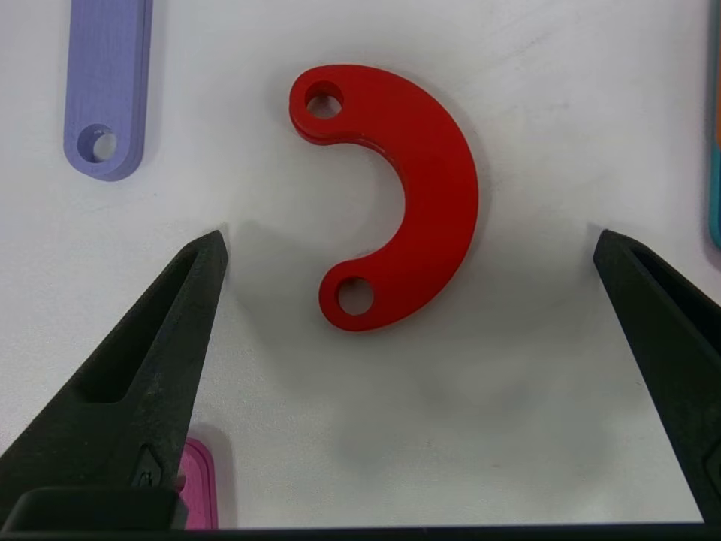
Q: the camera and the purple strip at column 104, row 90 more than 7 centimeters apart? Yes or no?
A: Yes.
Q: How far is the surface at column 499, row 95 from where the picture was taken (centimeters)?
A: About 12.8 centimeters.
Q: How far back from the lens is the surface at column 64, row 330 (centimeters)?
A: Close to 13.0 centimeters.
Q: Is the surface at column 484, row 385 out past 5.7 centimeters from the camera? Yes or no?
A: Yes.
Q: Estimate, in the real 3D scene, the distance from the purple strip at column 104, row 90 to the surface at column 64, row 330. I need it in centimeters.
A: It's about 6.4 centimeters.
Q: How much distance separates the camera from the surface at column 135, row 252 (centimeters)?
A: The camera is 13.0 centimeters from the surface at column 135, row 252.
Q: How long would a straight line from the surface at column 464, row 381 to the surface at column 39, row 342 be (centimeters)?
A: That's roughly 11.2 centimeters.
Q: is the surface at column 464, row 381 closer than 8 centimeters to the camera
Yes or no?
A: No.
